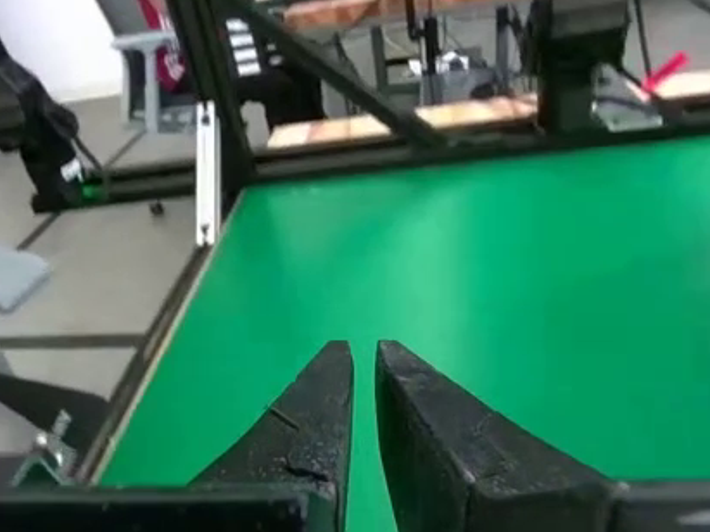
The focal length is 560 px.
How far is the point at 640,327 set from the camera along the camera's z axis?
0.375 metres

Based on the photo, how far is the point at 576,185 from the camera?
53.2cm

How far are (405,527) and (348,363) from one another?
1.05 inches

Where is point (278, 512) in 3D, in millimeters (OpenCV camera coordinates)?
(-5, 15, 35)

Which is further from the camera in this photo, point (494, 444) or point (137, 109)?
point (137, 109)

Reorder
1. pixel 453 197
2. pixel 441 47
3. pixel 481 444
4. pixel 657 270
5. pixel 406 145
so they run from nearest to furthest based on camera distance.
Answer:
pixel 481 444 < pixel 657 270 < pixel 453 197 < pixel 406 145 < pixel 441 47

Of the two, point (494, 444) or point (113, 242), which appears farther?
point (113, 242)

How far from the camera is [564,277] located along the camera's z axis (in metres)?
0.429

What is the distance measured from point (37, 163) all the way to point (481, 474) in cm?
72.5

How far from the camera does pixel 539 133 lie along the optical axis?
1.950 ft

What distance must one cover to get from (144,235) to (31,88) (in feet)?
5.709

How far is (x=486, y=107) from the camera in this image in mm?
711

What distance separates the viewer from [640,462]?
0.296m

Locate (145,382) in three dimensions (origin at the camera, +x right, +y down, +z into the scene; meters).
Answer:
(-0.153, 0.085, 0.403)

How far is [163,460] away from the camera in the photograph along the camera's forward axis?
1.121ft

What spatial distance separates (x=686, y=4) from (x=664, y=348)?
399.8cm

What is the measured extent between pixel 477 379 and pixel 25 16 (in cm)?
413.9

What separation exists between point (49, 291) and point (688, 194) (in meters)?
2.117

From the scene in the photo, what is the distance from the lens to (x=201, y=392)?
0.386 meters

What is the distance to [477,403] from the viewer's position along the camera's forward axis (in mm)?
81

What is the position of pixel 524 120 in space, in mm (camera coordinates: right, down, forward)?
(179, -156, 618)

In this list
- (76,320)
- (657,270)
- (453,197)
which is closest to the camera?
(657,270)

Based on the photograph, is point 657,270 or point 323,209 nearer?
point 657,270
